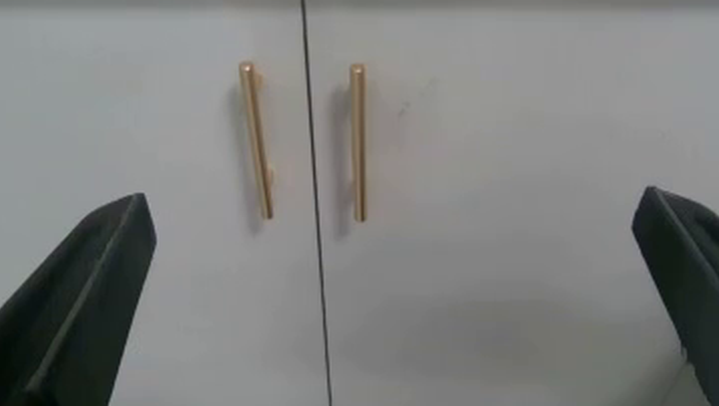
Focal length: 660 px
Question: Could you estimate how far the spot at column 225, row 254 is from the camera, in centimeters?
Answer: Around 62 centimeters

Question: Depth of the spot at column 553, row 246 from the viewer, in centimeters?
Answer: Around 61 centimeters

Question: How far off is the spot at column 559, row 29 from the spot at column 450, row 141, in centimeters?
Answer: Around 12 centimeters

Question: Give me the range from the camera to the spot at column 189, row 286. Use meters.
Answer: Around 0.65 meters

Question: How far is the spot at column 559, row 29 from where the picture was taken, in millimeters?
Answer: Around 468 millimeters

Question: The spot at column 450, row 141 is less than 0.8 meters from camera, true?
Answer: Yes

